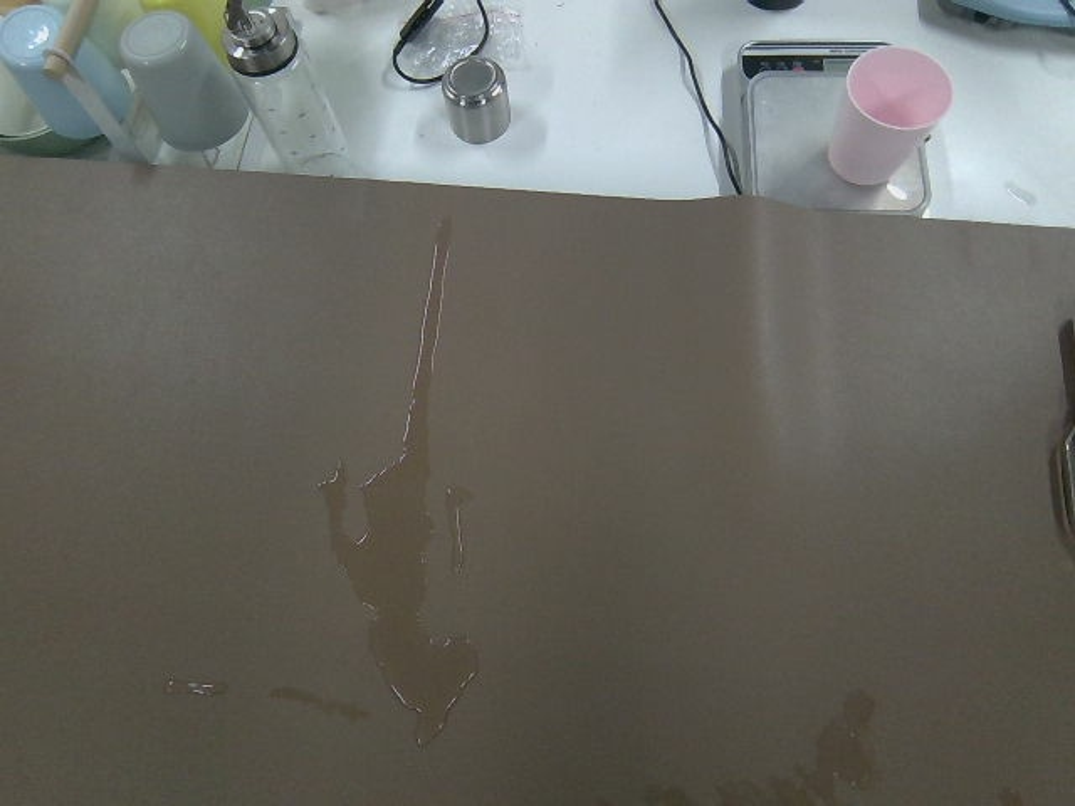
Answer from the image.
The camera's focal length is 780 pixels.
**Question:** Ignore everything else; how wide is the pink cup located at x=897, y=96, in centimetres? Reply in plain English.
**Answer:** 6.5 cm, roughly.

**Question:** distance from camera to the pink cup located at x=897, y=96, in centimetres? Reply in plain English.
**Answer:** Looks like 55.8 cm.

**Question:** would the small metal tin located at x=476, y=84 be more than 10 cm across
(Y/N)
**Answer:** N

